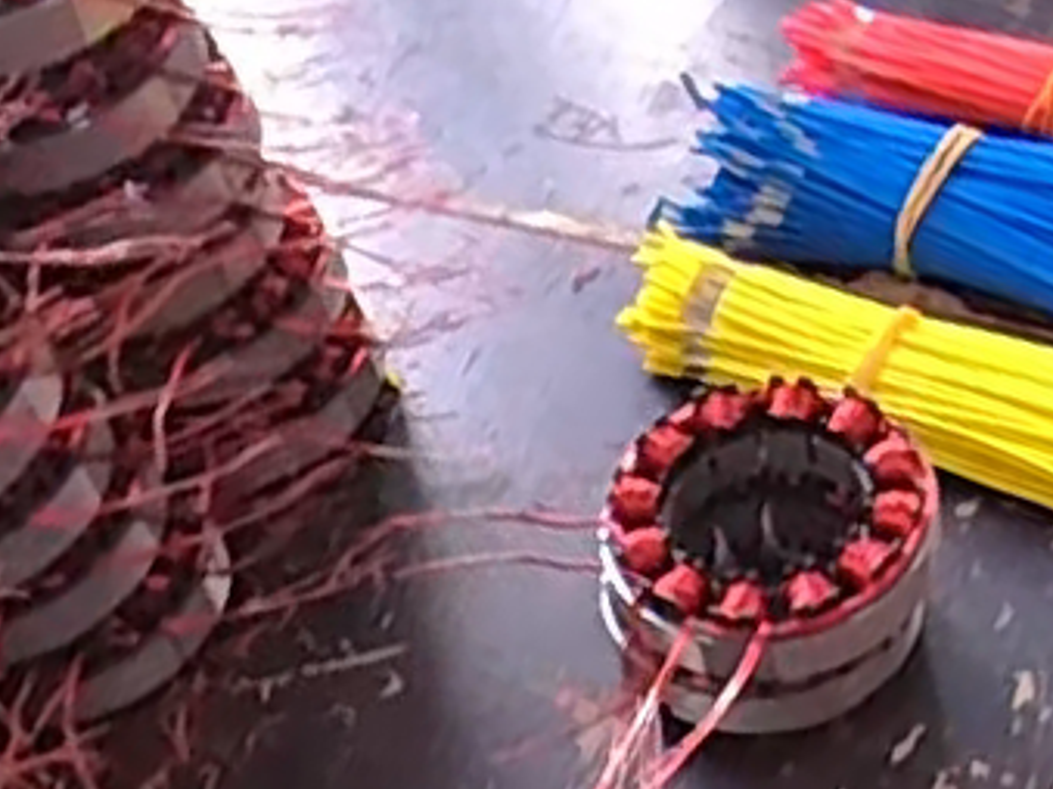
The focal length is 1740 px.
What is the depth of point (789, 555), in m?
0.446
